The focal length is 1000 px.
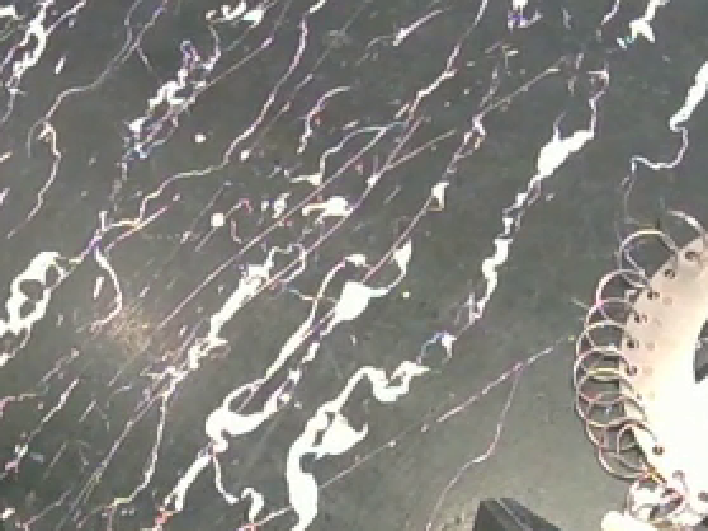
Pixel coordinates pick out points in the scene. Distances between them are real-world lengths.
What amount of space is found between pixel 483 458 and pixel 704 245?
12.1cm

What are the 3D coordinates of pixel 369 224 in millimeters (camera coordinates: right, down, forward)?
(6, -17, 453)

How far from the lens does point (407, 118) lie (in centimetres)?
47.5

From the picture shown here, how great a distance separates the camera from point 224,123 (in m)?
0.496

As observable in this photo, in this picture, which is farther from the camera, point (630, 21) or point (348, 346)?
point (630, 21)

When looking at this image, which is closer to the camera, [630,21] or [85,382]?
[85,382]

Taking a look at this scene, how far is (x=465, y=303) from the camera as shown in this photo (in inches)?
16.77

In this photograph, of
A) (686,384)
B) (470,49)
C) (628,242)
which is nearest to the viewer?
(686,384)

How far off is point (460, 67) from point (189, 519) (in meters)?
0.241

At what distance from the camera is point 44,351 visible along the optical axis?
45.7cm

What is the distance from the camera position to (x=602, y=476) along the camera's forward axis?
0.382m

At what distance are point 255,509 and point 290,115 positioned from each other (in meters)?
0.193

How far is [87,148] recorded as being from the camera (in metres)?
0.507

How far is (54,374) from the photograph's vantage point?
45.0 centimetres

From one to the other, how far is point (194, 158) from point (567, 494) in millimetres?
237

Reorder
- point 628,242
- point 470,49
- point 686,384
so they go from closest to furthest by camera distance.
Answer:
point 686,384 < point 628,242 < point 470,49

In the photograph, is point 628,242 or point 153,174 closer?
point 628,242

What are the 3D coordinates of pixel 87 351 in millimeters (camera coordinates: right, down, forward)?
(-124, 40, 452)

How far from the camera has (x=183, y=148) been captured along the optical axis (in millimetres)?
494

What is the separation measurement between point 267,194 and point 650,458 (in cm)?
20.7

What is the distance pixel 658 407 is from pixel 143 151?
0.271 m

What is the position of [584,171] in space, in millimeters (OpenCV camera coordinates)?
(97, -39, 444)

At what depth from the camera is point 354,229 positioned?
1.487 ft
